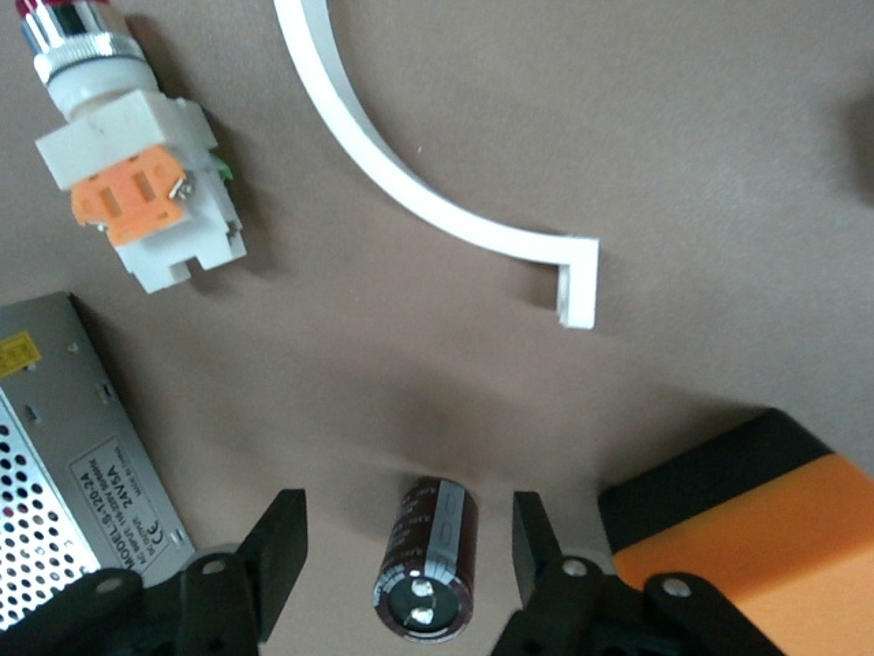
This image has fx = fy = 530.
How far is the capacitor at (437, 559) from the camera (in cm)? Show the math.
Real size ≈ 2.8 cm
Opposite edges: (384, 557), (474, 561)
Size in pixels = √((474 − 384)² + (561 − 557)²) = 90 px
Depth = focal length × real size ÷ size in pixels = 530 × 2.8 ÷ 90 = 16.5 cm
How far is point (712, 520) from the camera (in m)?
0.147
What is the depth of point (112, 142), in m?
0.143
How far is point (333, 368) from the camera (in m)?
0.187
